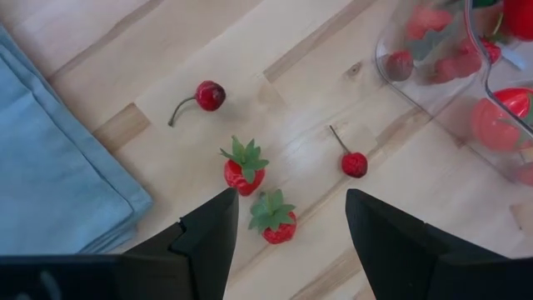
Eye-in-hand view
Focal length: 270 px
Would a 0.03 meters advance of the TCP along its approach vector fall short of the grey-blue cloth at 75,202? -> Yes.
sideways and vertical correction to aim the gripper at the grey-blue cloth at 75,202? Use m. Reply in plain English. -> 0.154 meters left and 0.048 meters down to line up with the grey-blue cloth at 75,202.
